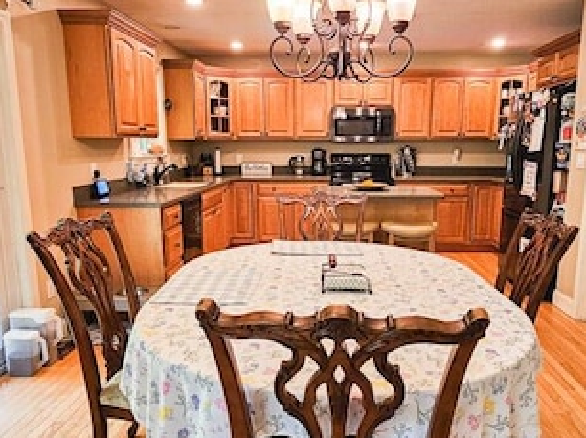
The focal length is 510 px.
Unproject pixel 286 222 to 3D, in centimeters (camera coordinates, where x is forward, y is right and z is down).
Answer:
(632, -6, 7)

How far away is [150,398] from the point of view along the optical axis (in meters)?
1.38

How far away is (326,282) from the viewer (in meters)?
1.92

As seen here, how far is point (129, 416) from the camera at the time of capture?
1.80 m

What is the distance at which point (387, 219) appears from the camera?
4.71m

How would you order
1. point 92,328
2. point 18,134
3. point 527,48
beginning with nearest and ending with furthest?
1. point 18,134
2. point 92,328
3. point 527,48

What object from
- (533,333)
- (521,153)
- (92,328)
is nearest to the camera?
(533,333)

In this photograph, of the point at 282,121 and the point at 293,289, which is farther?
the point at 282,121

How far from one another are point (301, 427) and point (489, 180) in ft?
18.0

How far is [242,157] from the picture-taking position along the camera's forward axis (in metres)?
6.92

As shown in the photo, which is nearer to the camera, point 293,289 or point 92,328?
point 293,289

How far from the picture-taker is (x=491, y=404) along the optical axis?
1.19m

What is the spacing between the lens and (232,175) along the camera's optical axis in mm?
6853

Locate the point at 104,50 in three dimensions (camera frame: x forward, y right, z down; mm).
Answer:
(3593, -1256, -1121)

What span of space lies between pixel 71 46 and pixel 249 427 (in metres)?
3.29

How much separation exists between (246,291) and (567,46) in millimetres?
3614

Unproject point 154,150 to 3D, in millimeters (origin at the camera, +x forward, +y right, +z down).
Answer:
(5385, -1403, -687)

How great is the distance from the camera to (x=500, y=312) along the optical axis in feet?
5.24

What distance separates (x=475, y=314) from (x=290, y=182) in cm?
556

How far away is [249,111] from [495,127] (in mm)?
3011

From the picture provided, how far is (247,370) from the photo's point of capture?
1.24m

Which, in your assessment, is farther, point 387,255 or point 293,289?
point 387,255

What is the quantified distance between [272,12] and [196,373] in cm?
147
